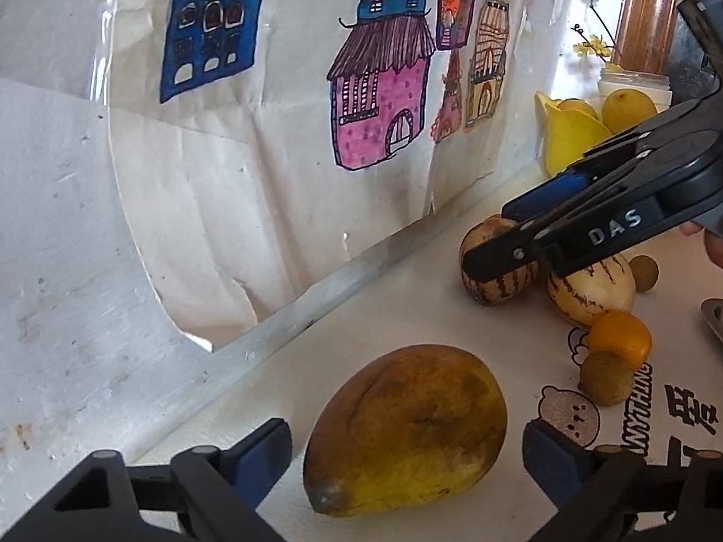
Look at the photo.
Sliding the yellow container at 573,138 over to the large yellow-brown mango would move it in the image in this vertical direction: down.
the depth move for the yellow container at 573,138 to reach the large yellow-brown mango, relative to the camera, is closer
Centring the pale striped fruit at 591,289 horizontally in the photo means moving it to the left.
Which way the large yellow-brown mango moves to reach the yellow container at 573,138, left or right in the image: right.
Toward the pale striped fruit at 591,289, the large yellow-brown mango must move in the image in this vertical direction: up.
Pushing the yellow container at 573,138 to the pale striped fruit at 591,289 moves it, in depth from the camera, closer
